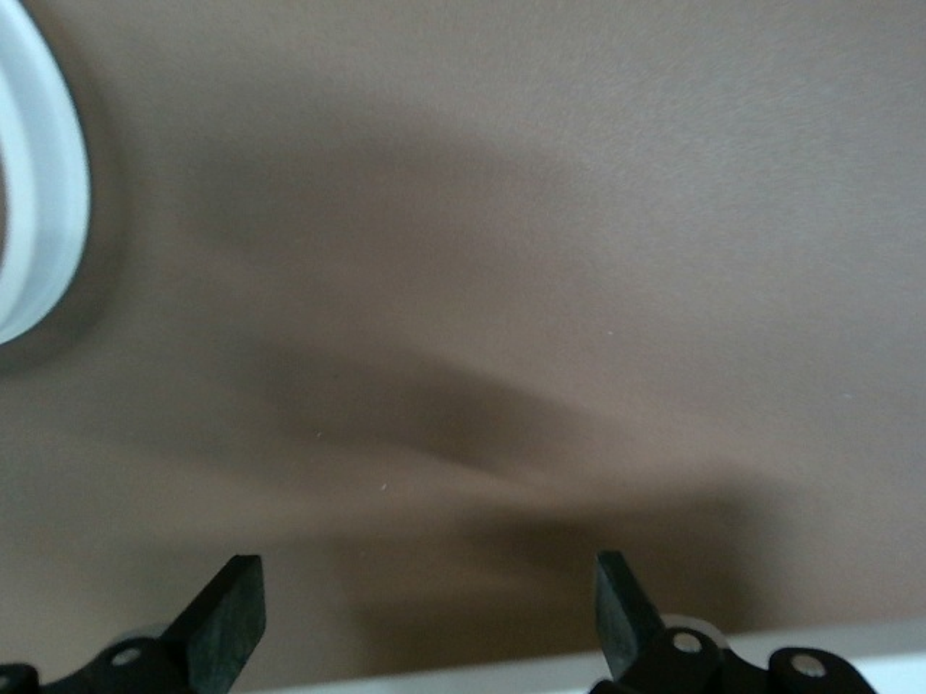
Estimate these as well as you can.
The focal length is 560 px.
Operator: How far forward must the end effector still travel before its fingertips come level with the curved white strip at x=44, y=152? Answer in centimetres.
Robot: 2.0cm
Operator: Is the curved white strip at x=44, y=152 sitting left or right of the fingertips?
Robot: left
